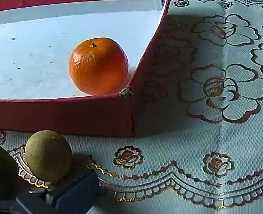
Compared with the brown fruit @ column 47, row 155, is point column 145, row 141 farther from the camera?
yes
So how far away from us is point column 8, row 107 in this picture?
18.4 cm
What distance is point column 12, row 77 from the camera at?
26.4 cm
